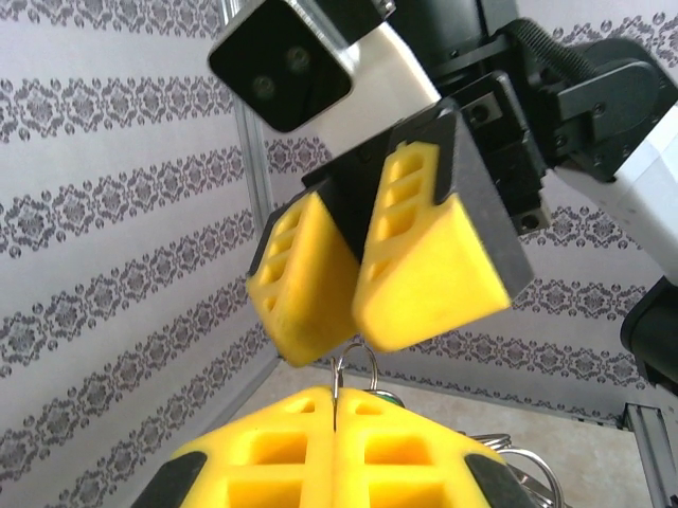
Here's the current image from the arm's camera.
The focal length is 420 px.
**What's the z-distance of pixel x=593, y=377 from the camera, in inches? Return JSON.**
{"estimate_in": 30.3}

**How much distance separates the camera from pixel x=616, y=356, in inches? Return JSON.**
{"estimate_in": 29.1}

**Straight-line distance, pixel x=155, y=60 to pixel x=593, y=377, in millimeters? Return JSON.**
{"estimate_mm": 955}

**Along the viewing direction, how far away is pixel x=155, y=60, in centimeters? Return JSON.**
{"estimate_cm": 67.7}

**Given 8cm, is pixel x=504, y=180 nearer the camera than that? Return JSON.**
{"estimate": false}

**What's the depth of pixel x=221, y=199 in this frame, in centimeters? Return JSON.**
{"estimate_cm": 84.1}

